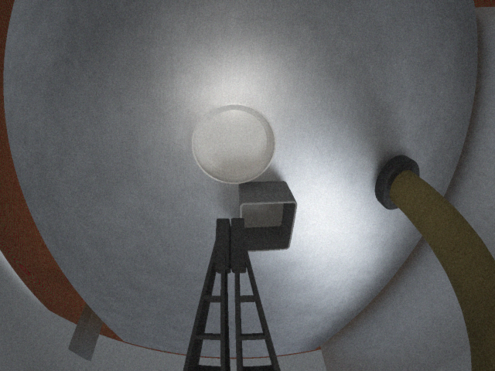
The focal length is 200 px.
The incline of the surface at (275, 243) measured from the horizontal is 90 degrees.
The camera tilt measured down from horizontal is 62 degrees.
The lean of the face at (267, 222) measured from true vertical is 89 degrees.
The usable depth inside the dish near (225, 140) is 12mm.
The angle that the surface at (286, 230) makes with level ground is 89 degrees.
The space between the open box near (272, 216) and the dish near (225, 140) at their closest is 7mm.
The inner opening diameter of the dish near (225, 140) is 87mm.
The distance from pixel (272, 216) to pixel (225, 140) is 123mm.
